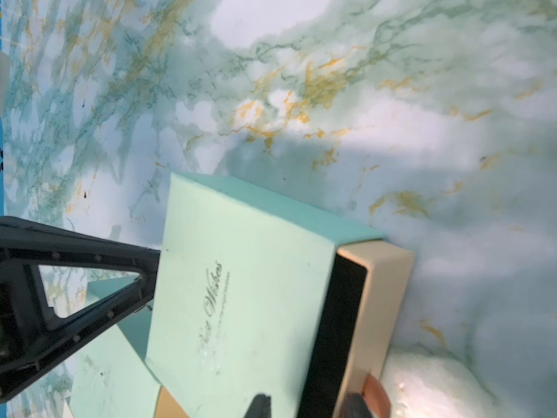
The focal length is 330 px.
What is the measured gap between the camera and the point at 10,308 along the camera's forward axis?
0.141m

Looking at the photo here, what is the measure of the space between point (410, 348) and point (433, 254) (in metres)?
0.032

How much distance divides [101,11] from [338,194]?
0.272 meters

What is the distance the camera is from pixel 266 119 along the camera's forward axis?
0.160 metres

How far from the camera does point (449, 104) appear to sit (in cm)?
10.7

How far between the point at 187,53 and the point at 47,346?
0.526 feet

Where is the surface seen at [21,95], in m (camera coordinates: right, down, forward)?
(-0.330, -0.135, 0.452)

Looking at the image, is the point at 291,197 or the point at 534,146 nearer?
the point at 534,146

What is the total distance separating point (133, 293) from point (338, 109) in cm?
12.4

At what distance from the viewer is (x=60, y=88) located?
352mm

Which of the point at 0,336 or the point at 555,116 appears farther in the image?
the point at 0,336

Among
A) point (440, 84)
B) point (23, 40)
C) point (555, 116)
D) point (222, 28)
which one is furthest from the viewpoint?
point (23, 40)

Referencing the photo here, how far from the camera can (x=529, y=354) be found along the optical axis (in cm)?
8.9

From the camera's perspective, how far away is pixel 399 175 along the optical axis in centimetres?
11.6

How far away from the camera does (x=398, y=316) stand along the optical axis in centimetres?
11.4

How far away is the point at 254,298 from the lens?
11.2 centimetres

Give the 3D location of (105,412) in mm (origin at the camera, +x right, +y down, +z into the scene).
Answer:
(-99, 110, 191)

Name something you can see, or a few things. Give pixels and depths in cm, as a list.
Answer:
- marbled desk [522,88]: 9.4 cm
